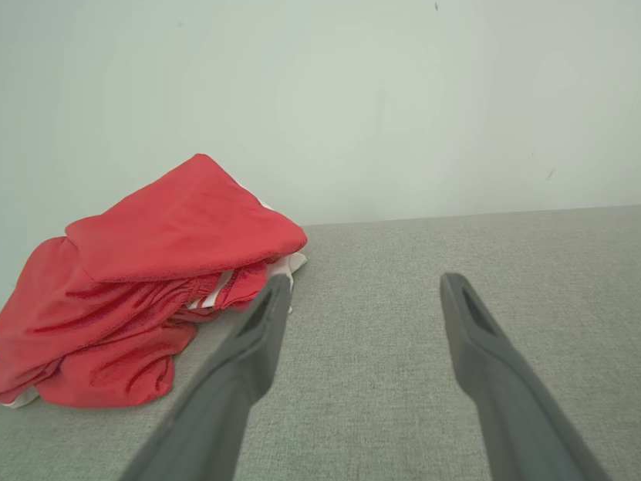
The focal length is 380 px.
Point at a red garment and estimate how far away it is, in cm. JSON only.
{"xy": [94, 326], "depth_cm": 23.9}
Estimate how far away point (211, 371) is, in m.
0.076
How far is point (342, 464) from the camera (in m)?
0.206
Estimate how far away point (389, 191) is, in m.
0.637
